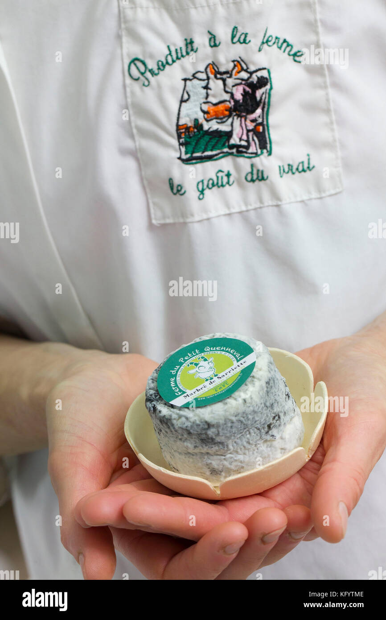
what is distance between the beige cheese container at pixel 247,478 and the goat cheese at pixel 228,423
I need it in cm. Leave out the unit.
2.6
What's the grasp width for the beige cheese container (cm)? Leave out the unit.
9.2
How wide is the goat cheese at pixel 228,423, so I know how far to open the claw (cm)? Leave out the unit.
6.6
